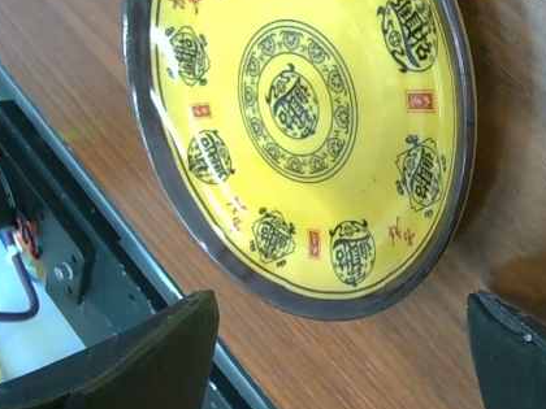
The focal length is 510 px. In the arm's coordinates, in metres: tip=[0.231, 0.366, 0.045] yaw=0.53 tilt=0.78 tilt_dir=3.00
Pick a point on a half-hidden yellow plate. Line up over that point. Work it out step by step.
Half-hidden yellow plate: pixel (298, 52)
Spot straight below the gripper: (381, 273)
Error right in the image ≈ -0.039 m
Error up in the image ≈ 0.066 m
Image right, in the arm's axes = (cos(yaw), sin(yaw)) = (cos(0.53), sin(0.53)) = (0.863, 0.506)
Image up, in the arm's axes = (-sin(yaw), cos(yaw)) = (-0.506, 0.863)
Move = error right × image right + error up × image up = -0.039 × (0.863, 0.506) + 0.066 × (-0.506, 0.863) = (-0.067, 0.037) m
New position = tip + move = (0.231, 0.366) + (-0.067, 0.037) = (0.164, 0.403) m
Length of the move = √((-0.067)² + 0.037²) = 0.077 m
Already lined up (within 0.02 m)? 0.077 ≥ 0.02, so no
